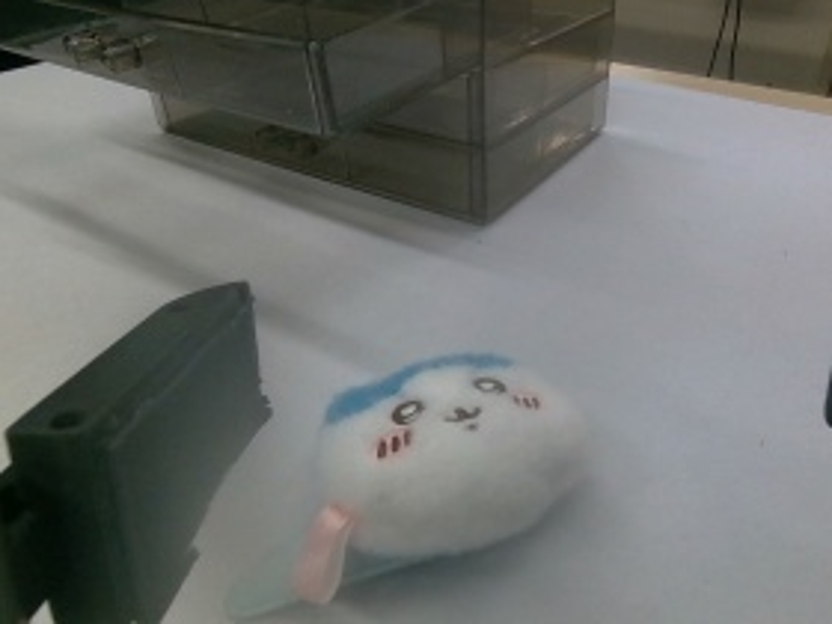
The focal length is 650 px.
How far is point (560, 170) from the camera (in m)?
0.332
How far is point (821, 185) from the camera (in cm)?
31.2
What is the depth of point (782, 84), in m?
1.370
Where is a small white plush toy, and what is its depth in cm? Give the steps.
Pixel: (450, 450)
Edge pixels: (328, 497), (574, 410)
Size in the image = √((574 - 328)² + (497 - 410)²) = 261 px
Actual size ≈ 6.1 cm
Distance from the camera = focal length · actual size / size in the image = 650 · 6.1 / 261 = 15.2 cm
